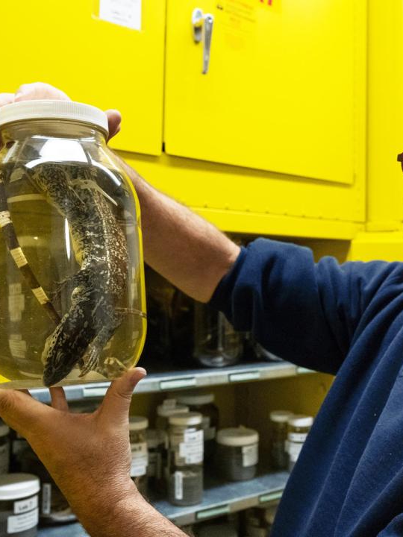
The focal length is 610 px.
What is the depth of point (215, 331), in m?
1.822
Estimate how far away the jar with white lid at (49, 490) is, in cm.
155.6
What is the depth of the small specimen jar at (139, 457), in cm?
165.0
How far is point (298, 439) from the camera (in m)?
1.941
